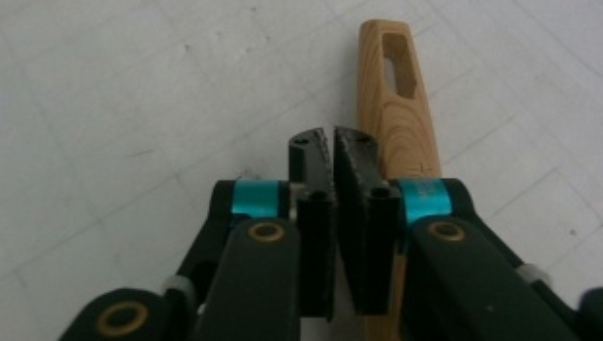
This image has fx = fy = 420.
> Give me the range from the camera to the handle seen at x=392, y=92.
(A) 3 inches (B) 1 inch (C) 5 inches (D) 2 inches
(C) 5 inches
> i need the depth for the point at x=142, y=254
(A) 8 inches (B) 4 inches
(B) 4 inches
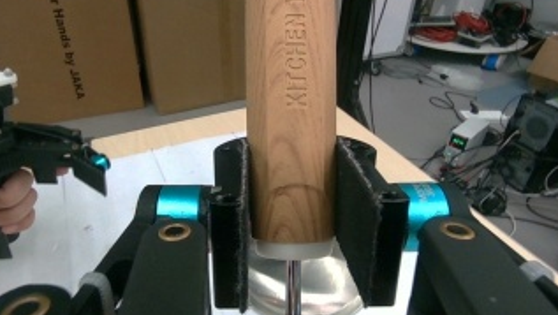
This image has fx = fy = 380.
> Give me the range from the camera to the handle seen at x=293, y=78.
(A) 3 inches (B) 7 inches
(A) 3 inches
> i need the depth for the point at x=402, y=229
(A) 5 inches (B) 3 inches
(B) 3 inches
